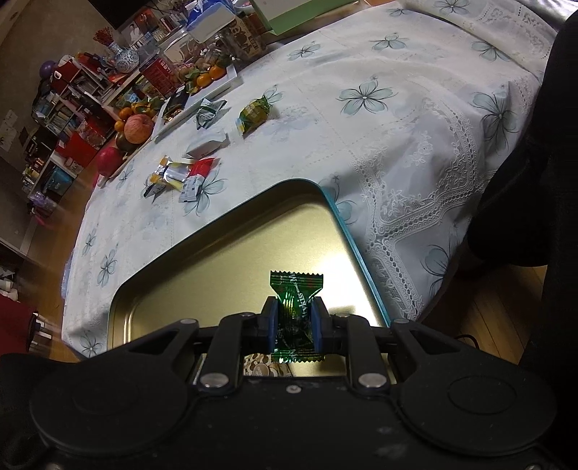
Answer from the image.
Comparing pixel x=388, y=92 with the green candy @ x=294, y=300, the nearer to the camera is the green candy @ x=294, y=300.
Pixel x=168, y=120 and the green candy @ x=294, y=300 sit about 62.4cm from each other.
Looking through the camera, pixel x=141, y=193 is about 46.4cm away.
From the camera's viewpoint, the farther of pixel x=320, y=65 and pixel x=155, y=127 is pixel x=155, y=127.
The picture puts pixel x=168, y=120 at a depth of 56.9cm.
